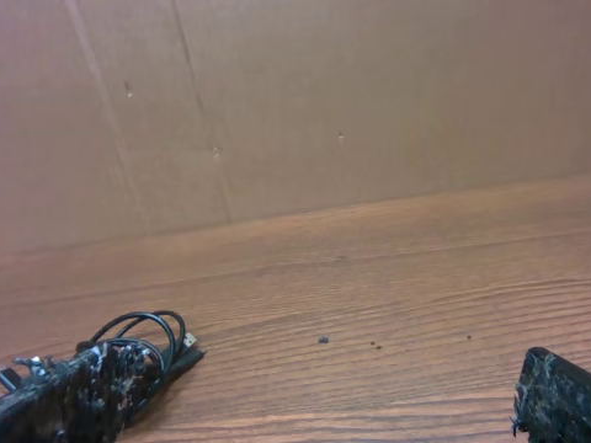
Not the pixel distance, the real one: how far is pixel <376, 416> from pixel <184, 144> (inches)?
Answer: Estimated: 18.9 inches.
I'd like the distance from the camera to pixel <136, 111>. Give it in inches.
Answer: Looks like 23.8 inches.
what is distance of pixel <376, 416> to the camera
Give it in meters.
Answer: Around 0.285 meters.
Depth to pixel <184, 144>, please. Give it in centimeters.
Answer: About 62.1 centimeters.
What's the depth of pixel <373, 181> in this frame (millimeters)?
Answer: Maybe 622 millimeters.
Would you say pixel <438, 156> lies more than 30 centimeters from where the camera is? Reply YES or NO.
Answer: YES
